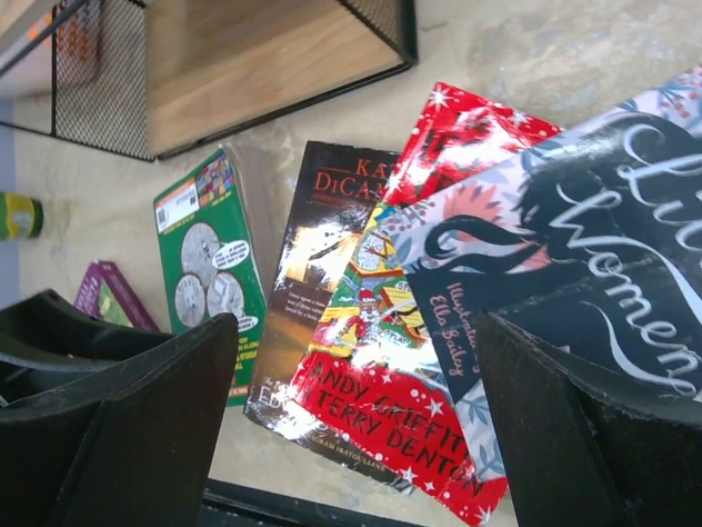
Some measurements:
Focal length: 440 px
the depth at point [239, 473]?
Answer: I'd estimate 368 millimetres.
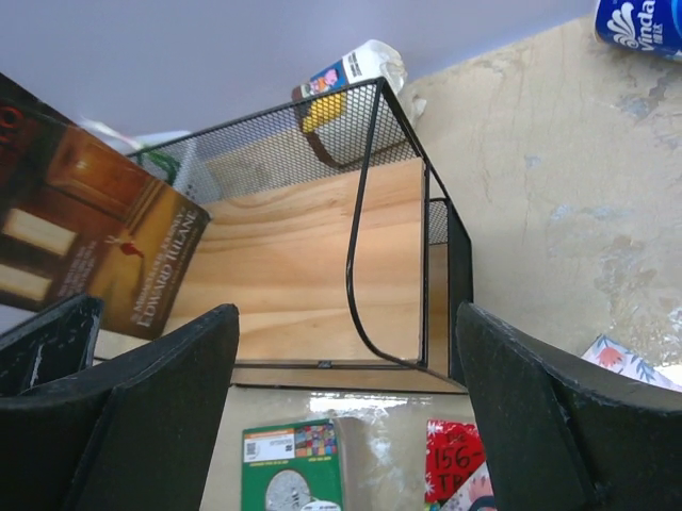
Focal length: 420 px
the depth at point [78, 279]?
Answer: I'd estimate 306 millimetres.
